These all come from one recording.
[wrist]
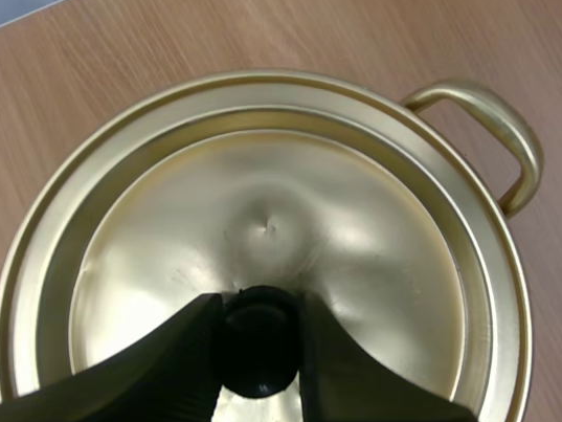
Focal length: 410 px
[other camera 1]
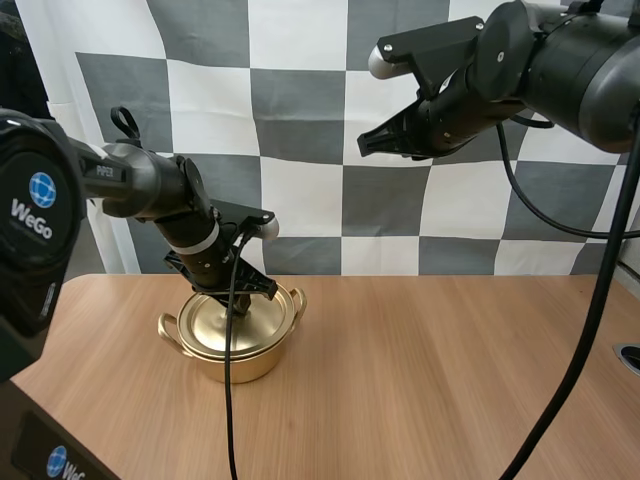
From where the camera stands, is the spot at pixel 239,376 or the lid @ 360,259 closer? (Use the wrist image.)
the spot at pixel 239,376

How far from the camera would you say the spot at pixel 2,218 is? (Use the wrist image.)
~8.7 inches

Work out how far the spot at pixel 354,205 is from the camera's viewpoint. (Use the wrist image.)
~5.5 inches

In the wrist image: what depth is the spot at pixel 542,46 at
~8.5 inches

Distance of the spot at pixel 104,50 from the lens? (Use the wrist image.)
~8.9 inches

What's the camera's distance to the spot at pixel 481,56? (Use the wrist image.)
~8.5 inches

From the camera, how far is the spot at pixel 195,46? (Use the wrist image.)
~8.9 inches

